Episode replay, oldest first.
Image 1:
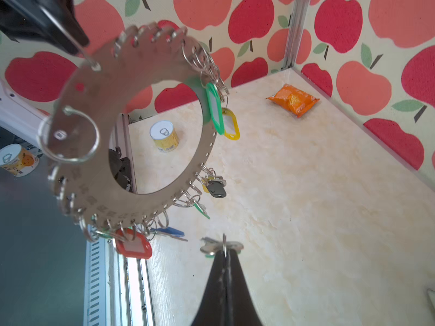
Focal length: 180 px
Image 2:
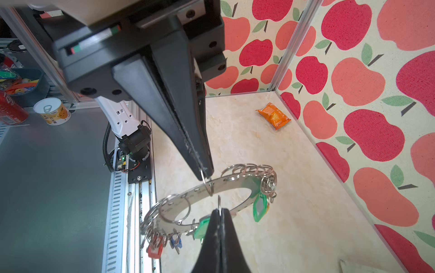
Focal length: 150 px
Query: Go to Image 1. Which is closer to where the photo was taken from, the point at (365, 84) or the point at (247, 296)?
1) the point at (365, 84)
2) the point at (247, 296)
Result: 2) the point at (247, 296)
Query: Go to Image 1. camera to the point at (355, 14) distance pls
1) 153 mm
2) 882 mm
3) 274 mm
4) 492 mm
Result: 4) 492 mm
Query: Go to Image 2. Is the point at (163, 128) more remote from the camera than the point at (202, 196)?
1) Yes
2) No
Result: 2) No
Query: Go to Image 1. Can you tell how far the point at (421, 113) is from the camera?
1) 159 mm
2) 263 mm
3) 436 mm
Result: 3) 436 mm
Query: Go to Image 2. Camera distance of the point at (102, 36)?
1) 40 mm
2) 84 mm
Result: 2) 84 mm
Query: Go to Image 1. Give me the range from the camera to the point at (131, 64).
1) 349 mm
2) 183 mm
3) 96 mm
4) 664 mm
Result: 3) 96 mm
